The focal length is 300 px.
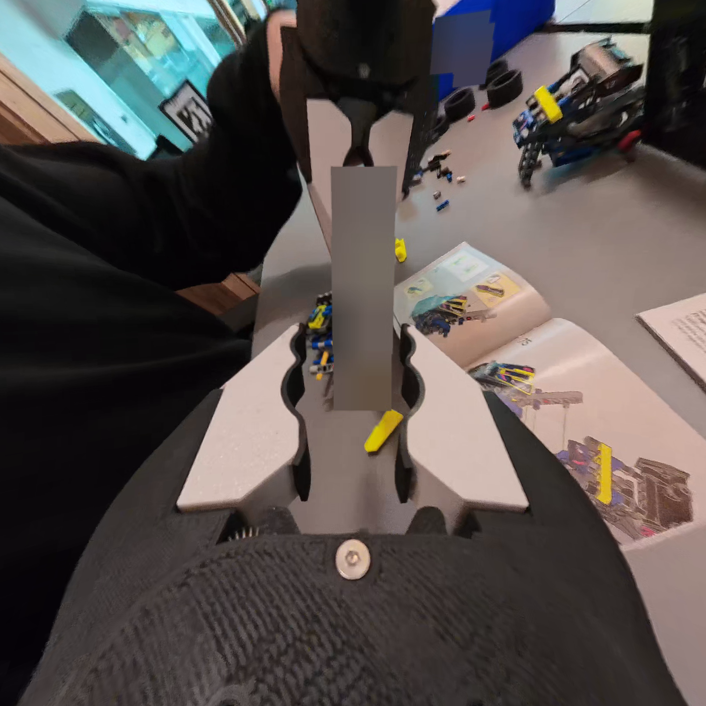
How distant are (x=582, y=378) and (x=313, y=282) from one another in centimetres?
34.3

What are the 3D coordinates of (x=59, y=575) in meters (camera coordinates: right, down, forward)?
(-0.182, 0.138, 0.184)

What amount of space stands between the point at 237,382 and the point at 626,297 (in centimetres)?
24.5

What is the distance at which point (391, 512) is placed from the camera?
0.202m

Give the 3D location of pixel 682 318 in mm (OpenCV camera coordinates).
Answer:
(191, -20, 171)

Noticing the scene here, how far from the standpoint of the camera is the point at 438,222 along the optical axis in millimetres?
351

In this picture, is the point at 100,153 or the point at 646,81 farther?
the point at 100,153

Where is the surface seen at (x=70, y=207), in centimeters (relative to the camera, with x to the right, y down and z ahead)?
(-28.4, -14.7, 29.8)

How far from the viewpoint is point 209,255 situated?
1.231 feet

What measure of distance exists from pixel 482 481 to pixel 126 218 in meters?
0.422

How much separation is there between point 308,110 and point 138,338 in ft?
0.801

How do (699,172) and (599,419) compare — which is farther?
(699,172)

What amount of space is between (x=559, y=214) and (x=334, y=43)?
0.738 feet

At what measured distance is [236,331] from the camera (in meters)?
0.544

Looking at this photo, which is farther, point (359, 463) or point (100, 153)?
point (100, 153)

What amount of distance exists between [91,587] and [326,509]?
7.83 inches

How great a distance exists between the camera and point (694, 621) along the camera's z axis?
0.388 ft

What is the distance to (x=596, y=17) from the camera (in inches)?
16.03

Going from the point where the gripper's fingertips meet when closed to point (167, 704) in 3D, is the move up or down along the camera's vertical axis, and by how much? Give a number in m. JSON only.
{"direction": "down", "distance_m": 0.058}

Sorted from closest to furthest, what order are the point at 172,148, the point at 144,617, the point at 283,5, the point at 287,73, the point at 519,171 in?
the point at 144,617, the point at 287,73, the point at 283,5, the point at 519,171, the point at 172,148

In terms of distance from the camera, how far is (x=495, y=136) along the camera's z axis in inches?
15.08

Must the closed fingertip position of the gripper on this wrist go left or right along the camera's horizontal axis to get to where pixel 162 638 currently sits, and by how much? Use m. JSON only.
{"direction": "left", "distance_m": 0.027}

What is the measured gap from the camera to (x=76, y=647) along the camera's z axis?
0.142 feet

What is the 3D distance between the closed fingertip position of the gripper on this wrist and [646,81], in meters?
0.297

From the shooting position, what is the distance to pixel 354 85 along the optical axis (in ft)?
0.541

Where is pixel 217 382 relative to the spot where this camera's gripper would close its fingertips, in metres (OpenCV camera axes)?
(-0.152, 0.048, 0.179)

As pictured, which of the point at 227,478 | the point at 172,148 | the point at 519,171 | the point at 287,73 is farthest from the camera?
the point at 172,148
